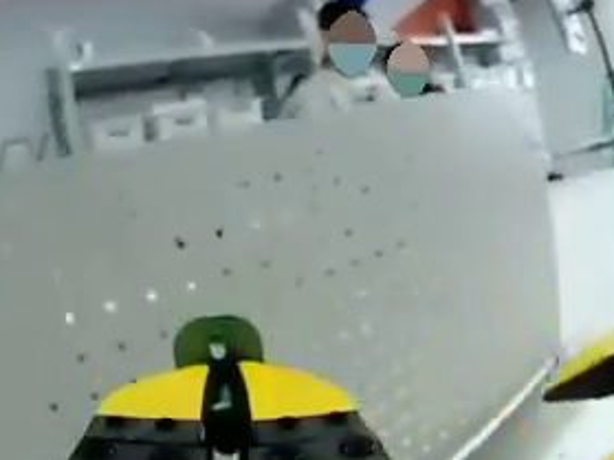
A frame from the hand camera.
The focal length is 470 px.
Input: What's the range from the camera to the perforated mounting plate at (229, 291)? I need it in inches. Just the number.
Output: 11.7
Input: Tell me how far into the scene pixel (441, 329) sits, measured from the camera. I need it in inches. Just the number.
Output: 16.4
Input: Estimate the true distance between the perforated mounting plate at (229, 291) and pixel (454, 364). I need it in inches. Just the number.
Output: 10.0
